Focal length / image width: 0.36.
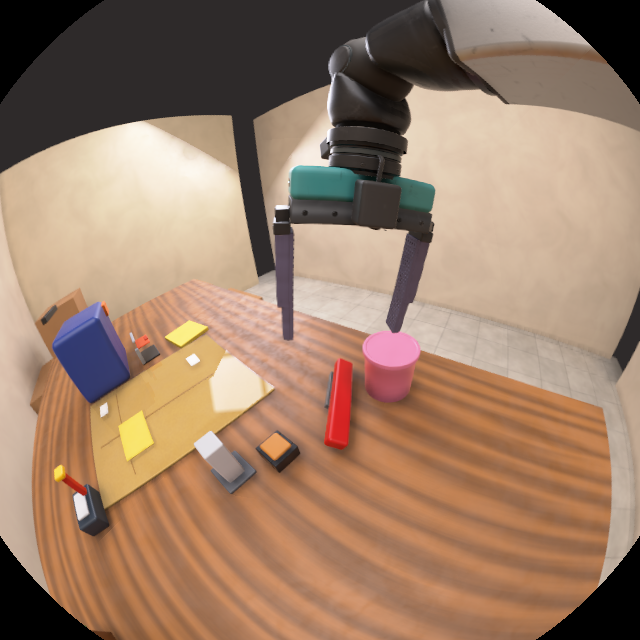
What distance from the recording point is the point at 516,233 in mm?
1328

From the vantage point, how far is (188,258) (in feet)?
7.46

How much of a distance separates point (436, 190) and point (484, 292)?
3.306 ft

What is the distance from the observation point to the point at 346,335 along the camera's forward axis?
61.4 centimetres

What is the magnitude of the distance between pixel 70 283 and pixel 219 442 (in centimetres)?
247.7

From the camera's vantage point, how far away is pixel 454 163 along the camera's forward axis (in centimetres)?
138.9

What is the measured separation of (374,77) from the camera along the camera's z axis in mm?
101

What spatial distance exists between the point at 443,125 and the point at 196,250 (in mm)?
2780

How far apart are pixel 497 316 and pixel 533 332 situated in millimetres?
425

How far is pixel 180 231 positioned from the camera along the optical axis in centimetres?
209.9

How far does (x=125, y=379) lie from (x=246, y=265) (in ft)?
8.65

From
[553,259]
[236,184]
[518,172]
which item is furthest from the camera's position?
[236,184]

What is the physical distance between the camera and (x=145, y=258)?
1.87 m

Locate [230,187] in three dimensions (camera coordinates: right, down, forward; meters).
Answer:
(-1.097, -1.624, 2.390)

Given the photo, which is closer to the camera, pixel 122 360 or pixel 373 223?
pixel 373 223

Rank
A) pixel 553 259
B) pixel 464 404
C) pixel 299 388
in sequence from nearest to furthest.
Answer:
pixel 464 404
pixel 299 388
pixel 553 259

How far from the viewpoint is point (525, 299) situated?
1492 mm

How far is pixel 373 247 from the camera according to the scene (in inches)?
90.75

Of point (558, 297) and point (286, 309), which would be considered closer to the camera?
point (286, 309)

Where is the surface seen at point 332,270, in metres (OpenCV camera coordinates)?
(0.153, -0.606, 2.804)

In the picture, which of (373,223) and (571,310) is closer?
(373,223)

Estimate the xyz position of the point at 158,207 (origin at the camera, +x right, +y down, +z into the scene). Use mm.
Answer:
(-1674, -1166, 1808)

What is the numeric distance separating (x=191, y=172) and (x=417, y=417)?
288.4cm
